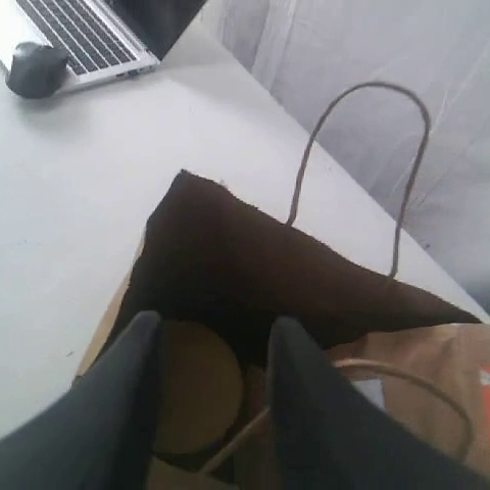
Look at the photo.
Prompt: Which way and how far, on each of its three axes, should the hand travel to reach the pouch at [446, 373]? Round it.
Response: 5 inches to the right; 4 inches down; 5 inches forward.

